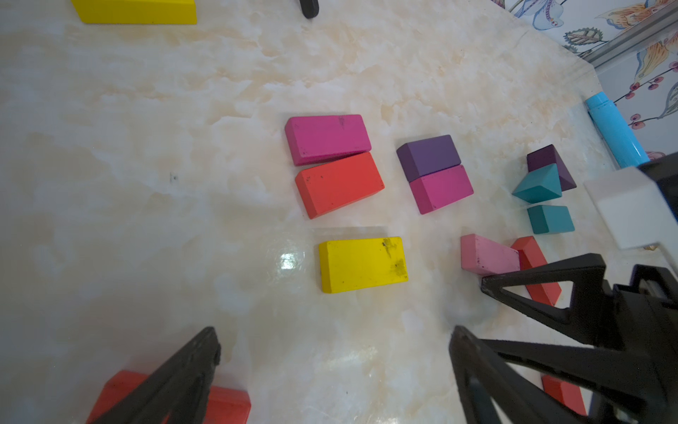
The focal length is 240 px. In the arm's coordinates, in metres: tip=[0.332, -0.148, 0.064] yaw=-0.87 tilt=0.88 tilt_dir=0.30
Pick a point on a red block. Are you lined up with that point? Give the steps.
Red block: pixel (229, 405)
Going straight down, the gripper lands at: (296, 324)
Gap right in the picture ≈ -0.034 m
Gap up in the picture ≈ -0.028 m
Picture right, in the arm's axes = (cos(yaw), sin(yaw)) = (cos(-0.87), sin(-0.87)) = (0.645, -0.764)
Picture up, in the arm's axes = (-sin(yaw), cos(yaw)) = (0.764, 0.645)
Move = gap right × picture right + gap up × picture up = -0.034 × (0.645, -0.764) + (-0.028) × (0.764, 0.645) = (-0.043, 0.008) m
Goal = tip + move = (0.332, -0.148) + (-0.043, 0.008) = (0.289, -0.140) m
Distance to move = √((-0.043)² + 0.008²) = 0.044 m
Lined up (within 0.02 m)? 0.044 ≥ 0.02, so no
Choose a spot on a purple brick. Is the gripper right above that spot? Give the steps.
Purple brick: pixel (427, 156)
Going straight down, the gripper lands at: (296, 324)
Gap right in the picture ≈ 0.105 m
Gap up in the picture ≈ 0.121 m
Picture right, in the arm's axes = (cos(yaw), sin(yaw)) = (cos(-0.87), sin(-0.87)) = (0.645, -0.764)
Picture up, in the arm's axes = (-sin(yaw), cos(yaw)) = (0.764, 0.645)
Move = gap right × picture right + gap up × picture up = 0.105 × (0.645, -0.764) + 0.121 × (0.764, 0.645) = (0.160, -0.002) m
Goal = tip + move = (0.332, -0.148) + (0.160, -0.002) = (0.492, -0.150) m
Distance to move = √(0.160² + (-0.002)²) = 0.160 m
Lined up (within 0.02 m)? 0.160 ≥ 0.02, so no
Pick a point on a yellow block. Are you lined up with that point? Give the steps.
Yellow block: pixel (358, 264)
Going straight down, the gripper lands at: (296, 324)
Gap right in the picture ≈ 0.035 m
Gap up in the picture ≈ 0.033 m
Picture right, in the arm's axes = (cos(yaw), sin(yaw)) = (cos(-0.87), sin(-0.87)) = (0.645, -0.764)
Picture up, in the arm's axes = (-sin(yaw), cos(yaw)) = (0.764, 0.645)
Move = gap right × picture right + gap up × picture up = 0.035 × (0.645, -0.764) + 0.033 × (0.764, 0.645) = (0.048, -0.005) m
Goal = tip + move = (0.332, -0.148) + (0.048, -0.005) = (0.380, -0.153) m
Distance to move = √(0.048² + (-0.005)²) = 0.048 m
Lined up (within 0.02 m)? 0.048 ≥ 0.02, so no
